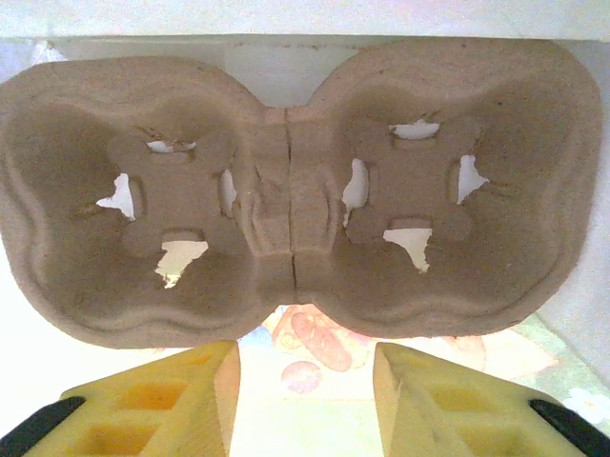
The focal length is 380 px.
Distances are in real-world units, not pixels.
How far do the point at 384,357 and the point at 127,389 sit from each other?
2.10 inches

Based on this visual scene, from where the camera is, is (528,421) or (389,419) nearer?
(528,421)

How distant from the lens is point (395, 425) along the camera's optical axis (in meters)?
0.076

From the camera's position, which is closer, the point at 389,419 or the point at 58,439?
the point at 58,439

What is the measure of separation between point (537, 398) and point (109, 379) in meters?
0.079

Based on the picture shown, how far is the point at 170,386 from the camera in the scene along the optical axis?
7.2 cm

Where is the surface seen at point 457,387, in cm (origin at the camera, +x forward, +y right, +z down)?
(7.1, 2.9, 3.1)

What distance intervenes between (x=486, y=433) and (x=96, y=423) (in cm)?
6.1

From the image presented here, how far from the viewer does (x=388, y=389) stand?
81 mm

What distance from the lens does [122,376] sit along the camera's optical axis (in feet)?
0.238

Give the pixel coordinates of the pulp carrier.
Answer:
(286,190)

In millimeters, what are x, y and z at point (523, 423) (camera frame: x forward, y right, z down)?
(58, 35, 31)

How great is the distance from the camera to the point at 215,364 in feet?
0.256

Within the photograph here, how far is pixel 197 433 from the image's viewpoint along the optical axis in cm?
6.2

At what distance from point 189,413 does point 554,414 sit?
59 mm

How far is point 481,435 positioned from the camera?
0.058 meters

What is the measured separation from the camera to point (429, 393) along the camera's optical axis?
0.067 m
